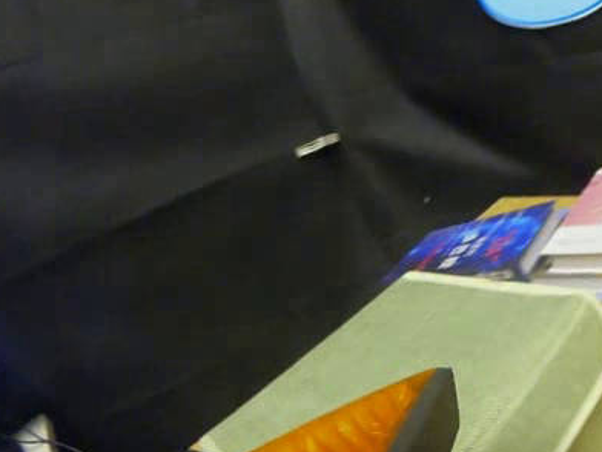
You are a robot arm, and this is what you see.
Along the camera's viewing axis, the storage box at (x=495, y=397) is 25.5 centimetres out.
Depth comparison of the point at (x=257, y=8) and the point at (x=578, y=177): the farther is the point at (x=257, y=8).
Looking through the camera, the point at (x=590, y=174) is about 80.3 centimetres away.
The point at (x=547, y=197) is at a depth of 89.7 centimetres.
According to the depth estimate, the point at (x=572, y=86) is 73.5 centimetres from the camera.
